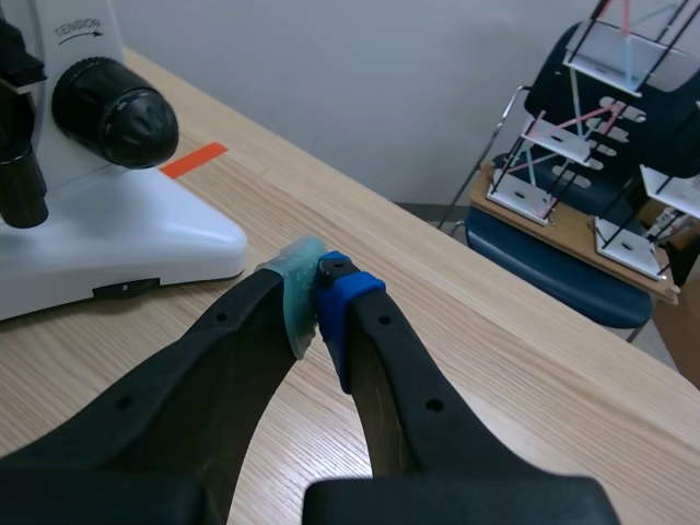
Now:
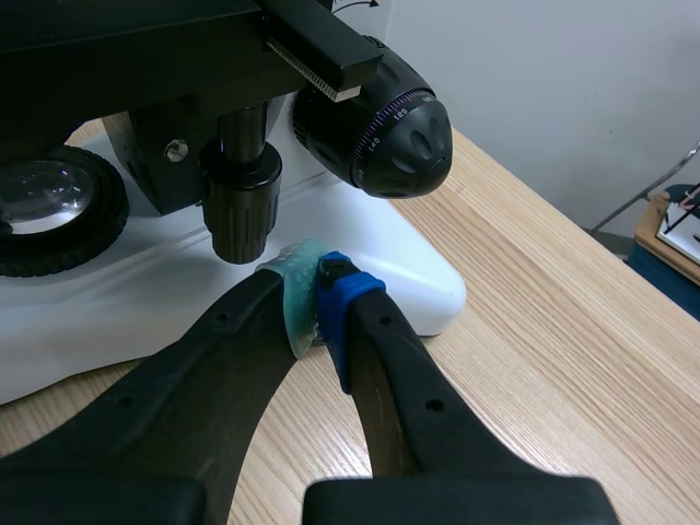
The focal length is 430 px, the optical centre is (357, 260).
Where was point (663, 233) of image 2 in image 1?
[490, 194]
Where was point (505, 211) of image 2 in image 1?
[303, 183]
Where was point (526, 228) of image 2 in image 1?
[320, 193]
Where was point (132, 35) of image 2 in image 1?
out of view
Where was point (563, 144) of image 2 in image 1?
[407, 134]
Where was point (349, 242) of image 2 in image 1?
[139, 213]
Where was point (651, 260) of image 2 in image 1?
[486, 218]
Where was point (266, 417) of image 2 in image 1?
[91, 357]
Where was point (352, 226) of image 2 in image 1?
[141, 201]
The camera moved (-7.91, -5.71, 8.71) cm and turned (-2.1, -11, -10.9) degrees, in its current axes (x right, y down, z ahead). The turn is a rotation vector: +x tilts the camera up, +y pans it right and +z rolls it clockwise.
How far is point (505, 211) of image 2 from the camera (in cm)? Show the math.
Same point in image 1: (303, 183)
Lens distortion: small
Without the rotation = (303, 183) rotated by (2.1, 11, 10.9) degrees = (402, 166)
Parallax in x = 402 - 505 = -103 px
Pixels from centre = 402 - 357 = 45 px
Depth = (focal length × move right - pixels from centre × move ahead) / parallax = (430 × (-7.91) - 45 × 8.71) / (-103) = (-3401.3 - 391.95) / (-103) = -3793.25 / (-103) = 36.8 cm
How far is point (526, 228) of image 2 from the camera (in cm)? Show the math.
Same point in image 1: (320, 193)
Lens distortion: small
Without the rotation = (320, 193) rotated by (2.1, 11, 10.9) degrees = (417, 178)
Parallax in x = 417 - 526 = -109 px
Pixels from centre = 417 - 357 = 60 px
Depth = (focal length × move right - pixels from centre × move ahead) / parallax = (430 × (-7.91) - 60 × 8.71) / (-109) = (-3401.3 - 522.6) / (-109) = -3923.9 / (-109) = 36.0 cm
